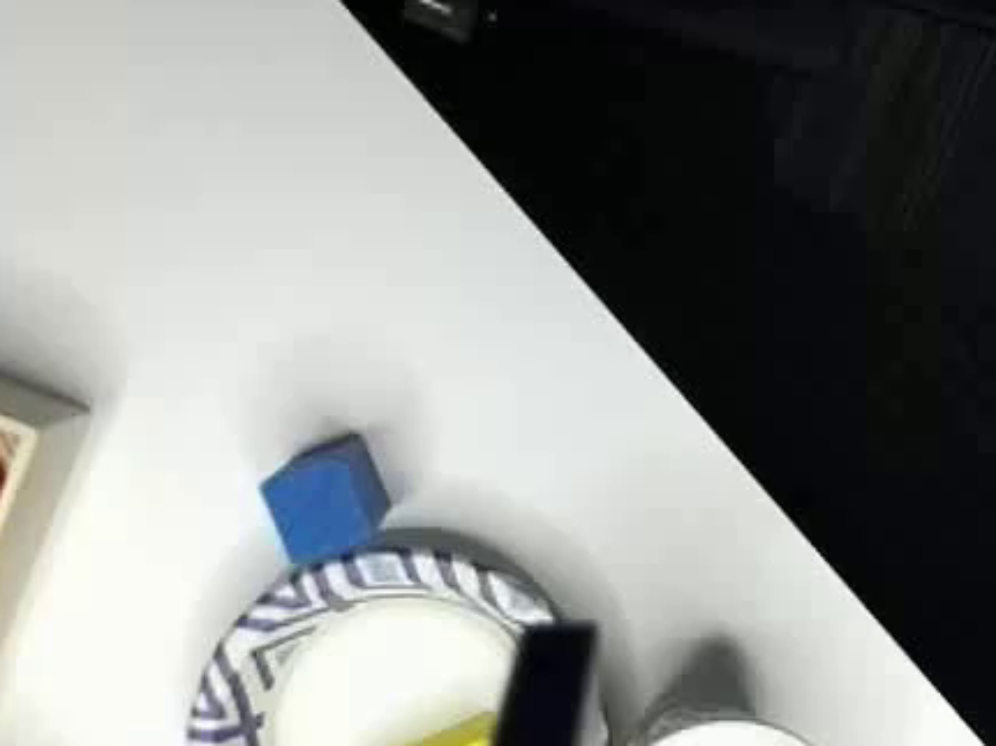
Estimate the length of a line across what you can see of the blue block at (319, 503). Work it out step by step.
Real size ≈ 3.9 cm
Opposite edges: (272, 521), (381, 481)
Size in the image = √((381 − 272)² + (521 − 481)²) = 116 px
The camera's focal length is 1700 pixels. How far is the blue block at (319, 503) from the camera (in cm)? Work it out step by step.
Depth = focal length × real size / size in the image = 1700 × 3.9 / 116 = 57.2 cm
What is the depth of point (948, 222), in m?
1.439
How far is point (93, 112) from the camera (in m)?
0.609
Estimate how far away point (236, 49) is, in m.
0.610
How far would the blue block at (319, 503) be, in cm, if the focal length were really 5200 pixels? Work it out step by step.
Depth = focal length × real size / size in the image = 5200 × 3.9 / 116 = 174.8 cm
